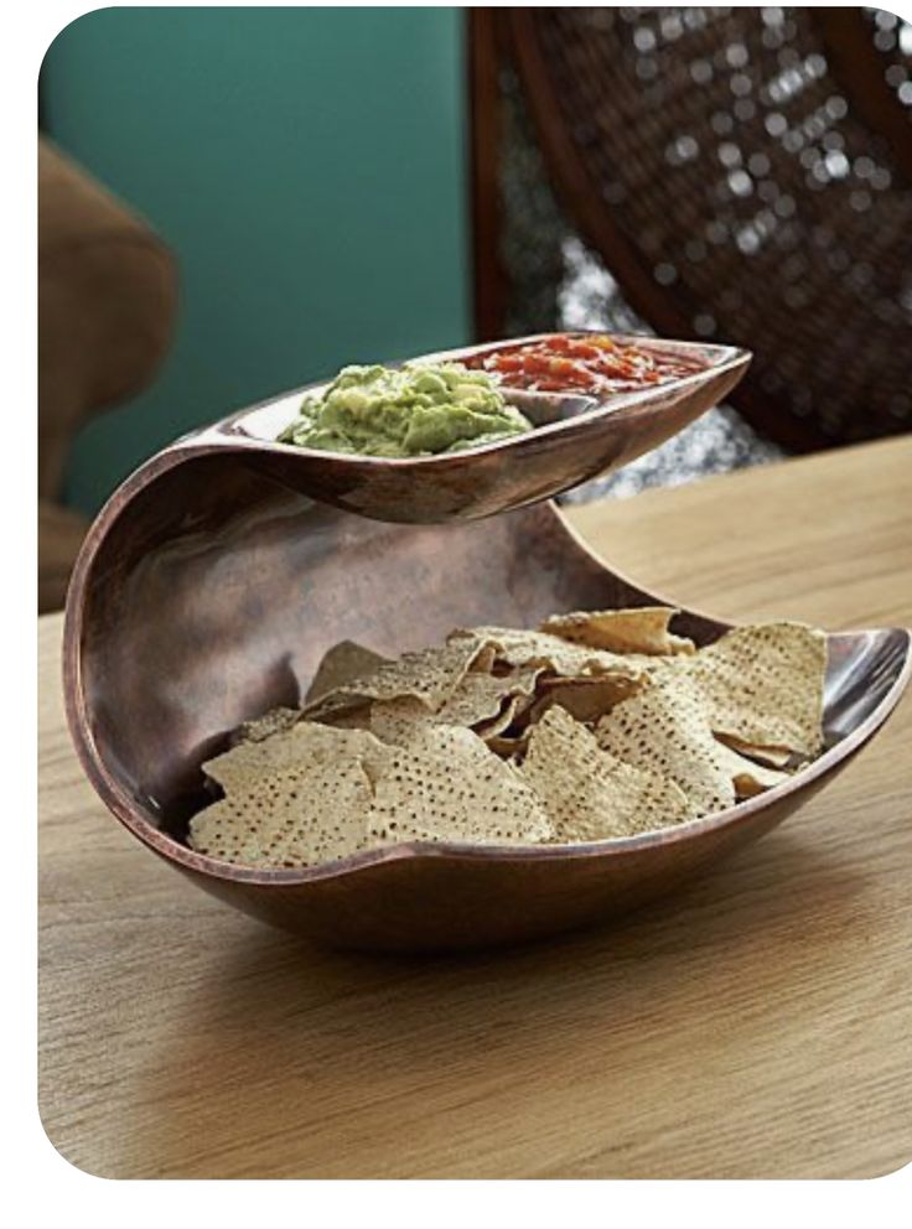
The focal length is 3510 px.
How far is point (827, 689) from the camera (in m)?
1.518
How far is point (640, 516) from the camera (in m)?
2.038
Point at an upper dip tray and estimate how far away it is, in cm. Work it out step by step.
Location: (499, 462)
Edges: (153, 462), (742, 373)
Apparent size = sqrt((742 - 153)^2 + (462 - 373)^2) = 596 px
True size: about 22.8 cm
Distance from the camera = focal length * true size / apparent size = 3510 * 22.8 / 596 = 134.3 cm
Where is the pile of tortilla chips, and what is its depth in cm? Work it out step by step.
Location: (517, 741)
Edges: (190, 825), (819, 686)
Apparent size = sqrt((819 - 190)^2 + (825 - 686)^2) = 644 px
True size: about 25.7 cm
Distance from the camera = focal length * true size / apparent size = 3510 * 25.7 / 644 = 140.1 cm
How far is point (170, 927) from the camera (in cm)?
145.3
